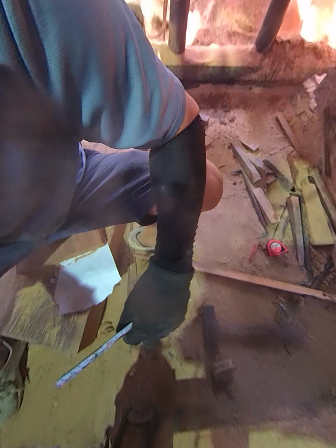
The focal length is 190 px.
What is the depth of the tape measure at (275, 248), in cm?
78.4
